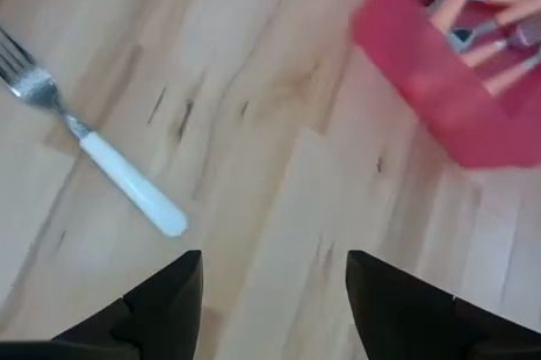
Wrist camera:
Q: Would it be wrong to deny that the orange handle at (447, 13) is to the right of the pale fork at (29, 80), from the camera's perspective?
A: yes
Q: In a left-right flipped copy of this picture, which side would the pale fork at (29, 80) be on relative to the orange handle at (447, 13), left or right?
A: right
